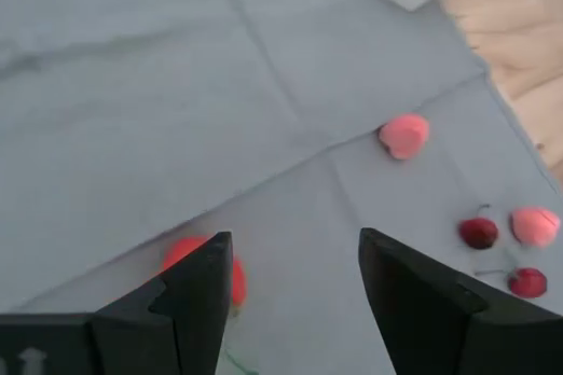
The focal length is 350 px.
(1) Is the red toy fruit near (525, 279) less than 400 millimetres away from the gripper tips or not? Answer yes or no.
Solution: Yes.
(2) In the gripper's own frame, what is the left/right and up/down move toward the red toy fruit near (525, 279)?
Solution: Right by 187 millimetres, down by 100 millimetres.
